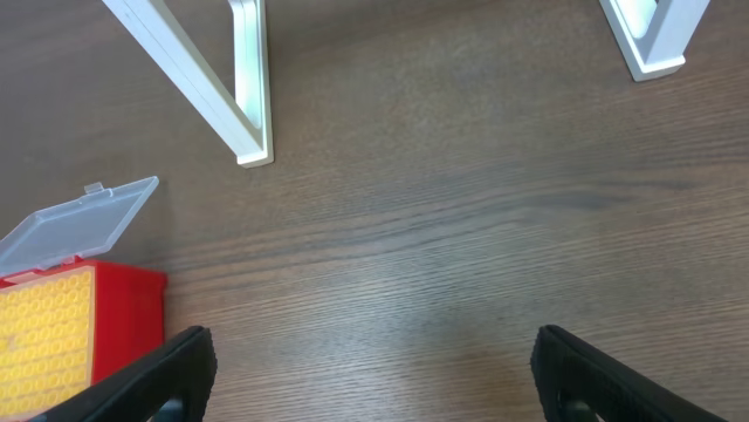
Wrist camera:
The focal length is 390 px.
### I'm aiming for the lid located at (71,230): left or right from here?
Left.

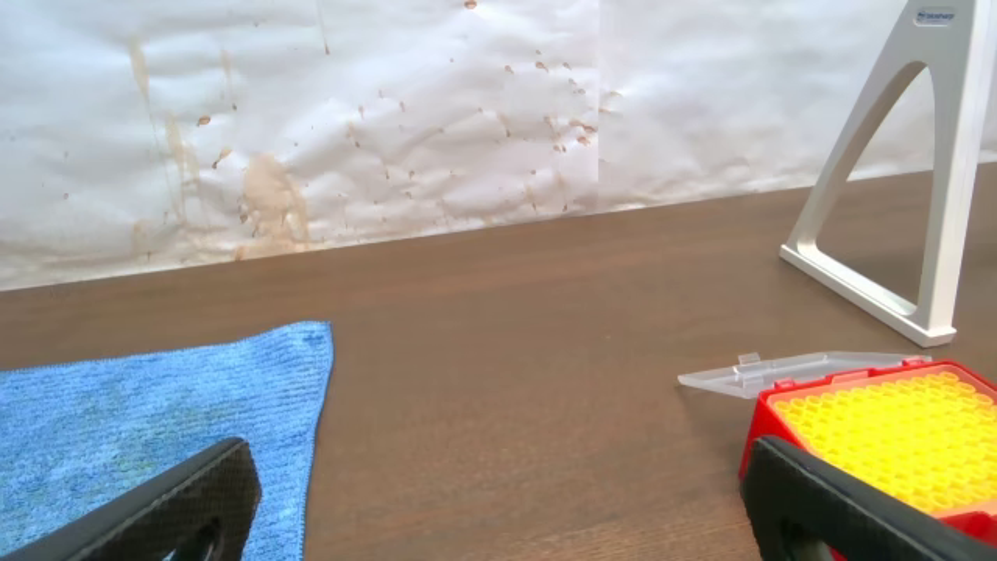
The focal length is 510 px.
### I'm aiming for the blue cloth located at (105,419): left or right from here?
Left.

